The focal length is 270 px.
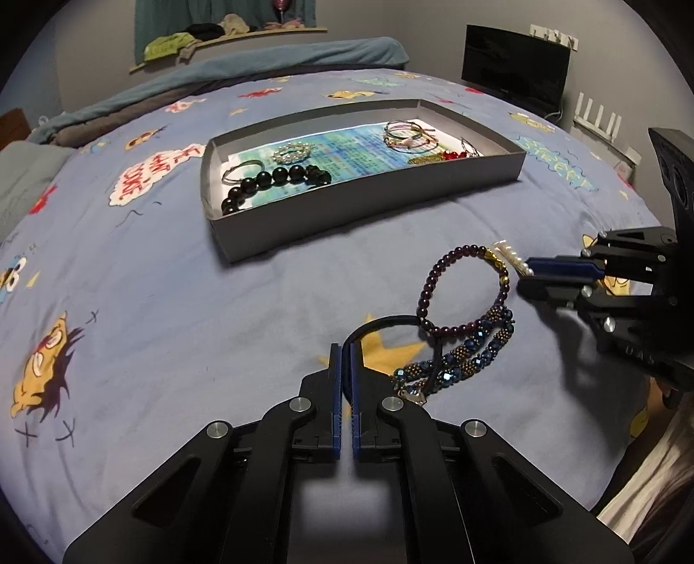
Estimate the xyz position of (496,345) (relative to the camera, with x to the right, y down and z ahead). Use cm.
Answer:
(7.8, 3.1, 12.2)

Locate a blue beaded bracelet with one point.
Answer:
(468, 352)

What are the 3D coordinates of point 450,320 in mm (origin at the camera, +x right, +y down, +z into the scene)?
(54, 18, 132)

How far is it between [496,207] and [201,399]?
24.2 centimetres

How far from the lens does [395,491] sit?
85 mm

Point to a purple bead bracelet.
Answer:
(459, 286)

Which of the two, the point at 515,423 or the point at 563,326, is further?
the point at 563,326

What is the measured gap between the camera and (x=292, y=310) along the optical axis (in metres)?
0.136

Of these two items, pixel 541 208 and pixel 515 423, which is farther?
pixel 541 208

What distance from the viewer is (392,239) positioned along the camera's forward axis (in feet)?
0.549

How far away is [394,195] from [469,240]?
0.061 m

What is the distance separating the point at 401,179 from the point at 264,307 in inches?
4.75

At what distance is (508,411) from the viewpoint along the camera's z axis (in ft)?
0.339

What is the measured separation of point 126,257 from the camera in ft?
0.547

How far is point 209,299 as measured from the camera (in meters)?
0.142

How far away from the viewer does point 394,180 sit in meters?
0.168

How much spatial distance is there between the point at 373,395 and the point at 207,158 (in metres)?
0.260

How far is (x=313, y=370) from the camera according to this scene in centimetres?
11.6

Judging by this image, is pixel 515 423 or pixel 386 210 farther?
pixel 386 210

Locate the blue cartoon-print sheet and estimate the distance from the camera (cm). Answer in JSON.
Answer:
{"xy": [173, 304], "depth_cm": 14.0}

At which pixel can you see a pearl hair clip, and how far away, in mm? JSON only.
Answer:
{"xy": [515, 256], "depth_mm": 153}

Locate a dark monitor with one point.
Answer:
(516,69)

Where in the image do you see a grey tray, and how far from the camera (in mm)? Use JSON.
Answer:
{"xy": [347, 208], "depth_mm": 170}
